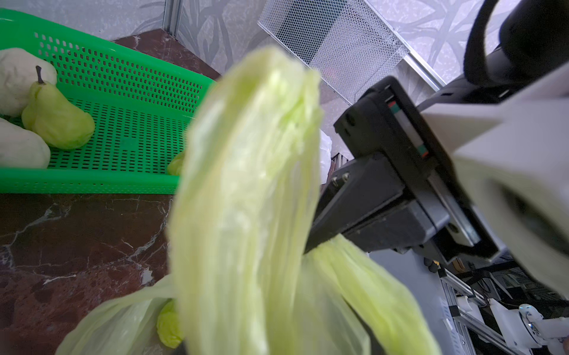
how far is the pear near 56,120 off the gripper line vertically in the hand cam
Aligning the fingers with the pear near 56,120, as seen in the wrist camera, takes a vertical move of 2.7 cm up.
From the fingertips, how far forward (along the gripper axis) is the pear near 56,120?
The remaining forward travel before the fingers are even with the pear near 56,120 is 22.3 cm.
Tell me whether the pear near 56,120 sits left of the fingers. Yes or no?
yes
